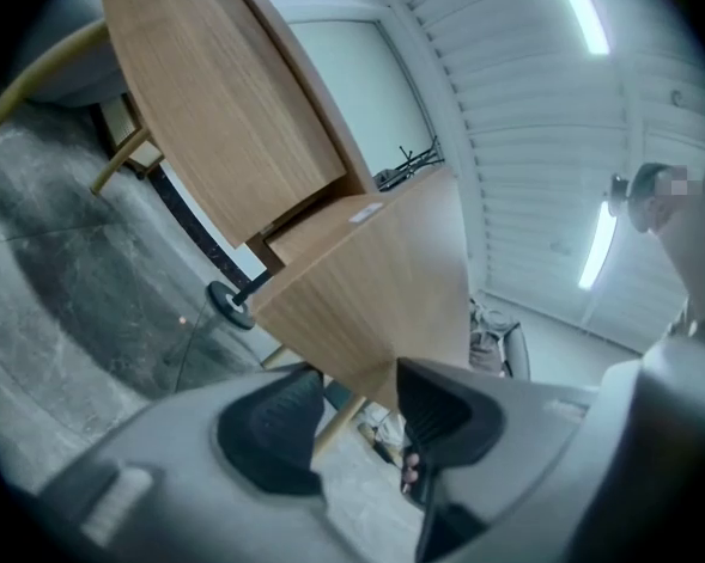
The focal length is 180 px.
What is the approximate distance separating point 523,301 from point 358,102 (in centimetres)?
362.4

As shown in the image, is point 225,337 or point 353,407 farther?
point 225,337

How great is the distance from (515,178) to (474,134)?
720 mm

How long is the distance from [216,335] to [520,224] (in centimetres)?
310.9

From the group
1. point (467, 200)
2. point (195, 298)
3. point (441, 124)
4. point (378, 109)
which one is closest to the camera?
point (195, 298)

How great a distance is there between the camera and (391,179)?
3.210ft

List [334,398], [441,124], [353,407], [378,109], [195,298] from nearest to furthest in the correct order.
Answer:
[353,407] < [195,298] < [334,398] < [378,109] < [441,124]

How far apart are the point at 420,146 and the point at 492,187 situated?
44.20 inches

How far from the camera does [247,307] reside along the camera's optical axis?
824mm

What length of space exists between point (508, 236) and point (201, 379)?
3242 millimetres

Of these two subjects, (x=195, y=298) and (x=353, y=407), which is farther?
(x=195, y=298)

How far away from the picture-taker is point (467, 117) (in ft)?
4.546

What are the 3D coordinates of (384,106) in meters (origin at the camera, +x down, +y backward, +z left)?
(-1.648, -1.255, -0.300)

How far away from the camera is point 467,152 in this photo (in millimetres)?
1655

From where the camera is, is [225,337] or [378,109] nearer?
[225,337]

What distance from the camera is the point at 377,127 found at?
1303 mm

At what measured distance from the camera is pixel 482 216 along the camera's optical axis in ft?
7.191

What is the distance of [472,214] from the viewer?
2.084 meters

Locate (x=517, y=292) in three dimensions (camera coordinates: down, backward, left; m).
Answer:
(0.235, -2.488, -2.872)

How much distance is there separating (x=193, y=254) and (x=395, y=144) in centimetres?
185.1

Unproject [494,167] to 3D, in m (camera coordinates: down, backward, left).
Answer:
(-1.362, -1.595, -1.738)

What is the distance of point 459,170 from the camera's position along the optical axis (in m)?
1.767

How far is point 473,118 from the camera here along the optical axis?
4.421 ft
